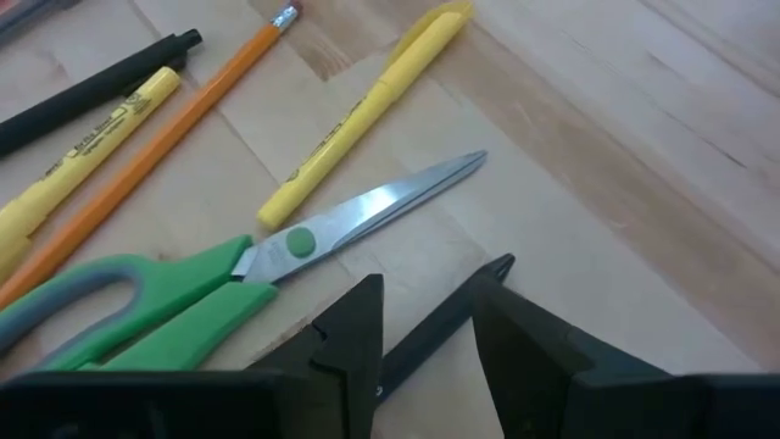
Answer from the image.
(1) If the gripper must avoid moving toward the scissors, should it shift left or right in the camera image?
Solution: right
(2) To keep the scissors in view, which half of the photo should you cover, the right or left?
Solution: right
